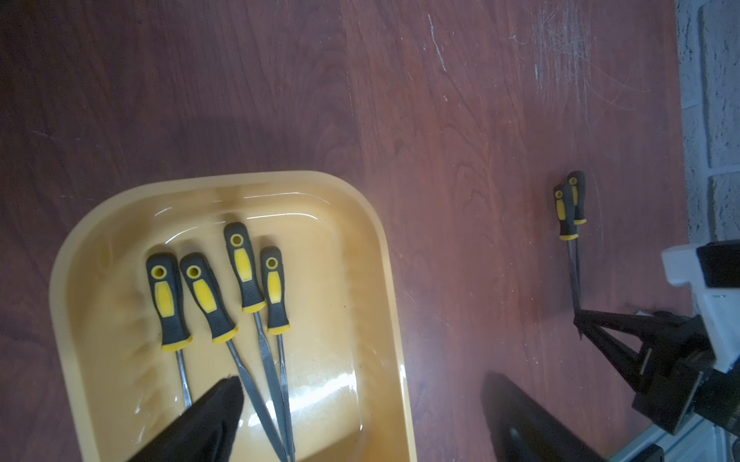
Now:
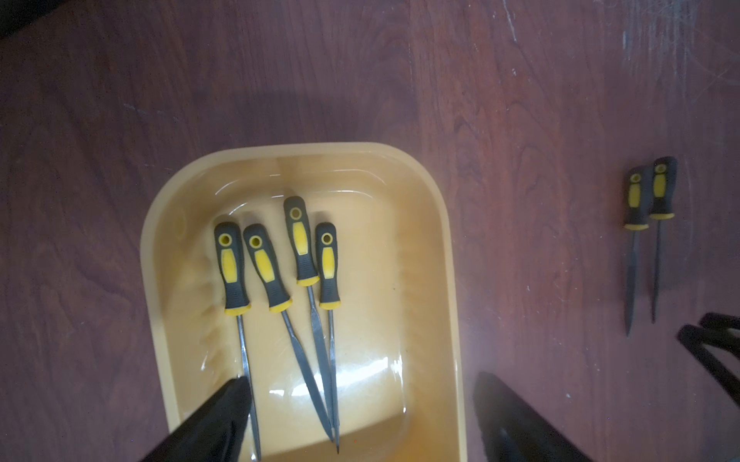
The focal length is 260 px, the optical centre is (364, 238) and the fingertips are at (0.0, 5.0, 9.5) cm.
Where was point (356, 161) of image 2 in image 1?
[298, 186]
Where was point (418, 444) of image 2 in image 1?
[375, 460]
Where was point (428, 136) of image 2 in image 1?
[370, 157]
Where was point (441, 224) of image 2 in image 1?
[380, 244]
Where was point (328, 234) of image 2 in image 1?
[272, 258]
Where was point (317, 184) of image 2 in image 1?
[259, 208]
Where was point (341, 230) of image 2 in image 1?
[287, 253]
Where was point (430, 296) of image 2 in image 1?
[376, 312]
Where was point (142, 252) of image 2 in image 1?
[51, 293]
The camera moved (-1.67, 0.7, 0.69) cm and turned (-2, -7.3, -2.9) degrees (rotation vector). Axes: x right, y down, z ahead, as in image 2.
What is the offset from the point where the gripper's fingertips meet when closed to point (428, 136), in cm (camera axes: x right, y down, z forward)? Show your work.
In image 1: (370, 157)
Lens distortion: small
Without the rotation = (370, 157) rotated by (2, 7.3, 2.9) degrees = (408, 147)
Shift in x = 408 - 428 = -20 px
Pixels from centre = 408 - 364 = 44 px
Depth = (focal length * move right - pixels from centre * move ahead) / shift = (260 * (-1.67) - 44 * 0.69) / (-20) = (-434.2 - 30.36) / (-20) = -464.56 / (-20) = 23.2 cm
Right of the camera ≈ 5.8 cm
Down from the camera ≈ -8.6 cm
Offset = (right, down, depth) - fingertips = (5.8, -8.6, 23.2) - (0.0, 5.0, 9.5) = (5.8, -13.6, 13.7) cm
Between the fingers? no
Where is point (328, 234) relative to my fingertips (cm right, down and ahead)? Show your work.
In image 1: (272, 258)
Lens distortion: small
Without the rotation = (272, 258) rotated by (2, 7.3, 2.9) degrees = (307, 245)
Shift in x = 307 - 328 = -21 px
Pixels from centre = 307 - 364 = -57 px
Depth = (focal length * move right - pixels from centre * move ahead) / shift = (260 * (-1.67) - (-57) * 0.69) / (-21) = (-434.2 - (-39.33)) / (-21) = -394.87 / (-21) = 18.8 cm
Right of the camera = (x - centre x) * depth / focal length = (328 - 364) * 18.8 / 260 = -2.6 cm
Down from the camera = (y - centre y) * depth / focal length = (234 - 238) * 18.8 / 260 = -0.3 cm
Offset = (right, down, depth) - fingertips = (-2.6, -0.3, 18.8) - (0.0, 5.0, 9.5) = (-2.6, -5.3, 9.3) cm
Between the fingers? no
